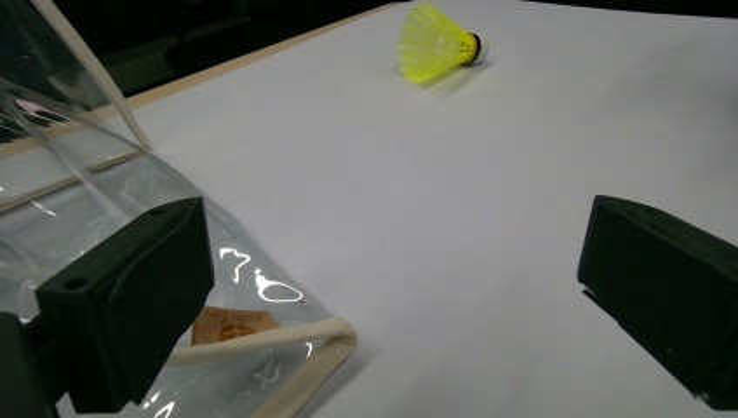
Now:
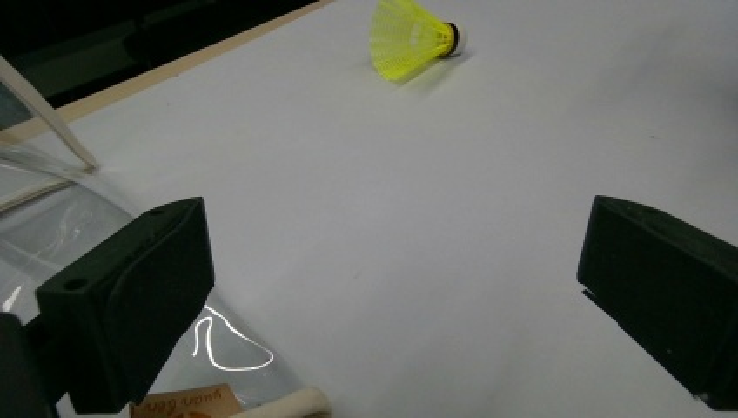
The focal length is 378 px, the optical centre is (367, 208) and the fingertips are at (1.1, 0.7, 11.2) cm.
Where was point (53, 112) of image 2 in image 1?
[123, 96]
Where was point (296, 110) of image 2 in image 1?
[328, 107]
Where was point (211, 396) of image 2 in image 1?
[255, 317]
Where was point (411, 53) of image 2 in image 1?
[436, 60]
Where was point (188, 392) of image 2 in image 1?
[237, 311]
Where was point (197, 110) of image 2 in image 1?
[239, 104]
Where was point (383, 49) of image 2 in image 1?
[410, 56]
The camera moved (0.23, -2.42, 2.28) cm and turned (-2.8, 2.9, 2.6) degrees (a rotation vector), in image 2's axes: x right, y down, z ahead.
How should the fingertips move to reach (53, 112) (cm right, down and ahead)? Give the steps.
Match in image 1: (123, 96)
Lens distortion: small
Corrected for the turn = (123, 96) rotated by (2.8, -2.9, -2.6) degrees = (85, 83)
Parallax in x = 85 - 53 = 32 px
Pixels from centre = 85 - 367 = -282 px
Depth = (focal length * move right - pixels from centre * move ahead) / parallax = (378 * 0.23 - (-282) * 2.28) / 32 = (86.94 - (-642.96)) / 32 = 729.9 / 32 = 22.8 cm
Right of the camera ~ -19.2 cm
Down from the camera ~ -5.8 cm
From the fingertips = (right, down, depth) - fingertips = (-19.2, -5.8, 22.8) - (1.1, 0.7, 11.2) = (-20.3, -6.5, 11.6) cm
Is that point where the fingertips would close? no
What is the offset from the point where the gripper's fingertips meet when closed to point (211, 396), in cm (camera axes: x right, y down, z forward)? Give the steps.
Match in image 1: (255, 317)
Lens distortion: small
Corrected for the turn = (255, 317) rotated by (2.8, -2.9, -2.6) degrees = (240, 304)
Parallax in y = 304 - 396 = -92 px
Pixels from centre = 304 - 208 = 96 px
Depth = (focal length * move down - pixels from centre * move ahead) / parallax = (378 * (-2.42) - 96 * 2.28) / (-92) = (-914.76 - 218.88) / (-92) = -1133.64 / (-92) = 12.3 cm
Right of the camera = (x - centre x) * depth / focal length = (211 - 367) * 12.3 / 378 = -5.1 cm
Down from the camera = (y - centre y) * depth / focal length = (396 - 208) * 12.3 / 378 = 6.1 cm
From the fingertips = (right, down, depth) - fingertips = (-5.1, 6.1, 12.3) - (1.1, 0.7, 11.2) = (-6.2, 5.4, 1.1) cm
Is that point where the fingertips would close? no
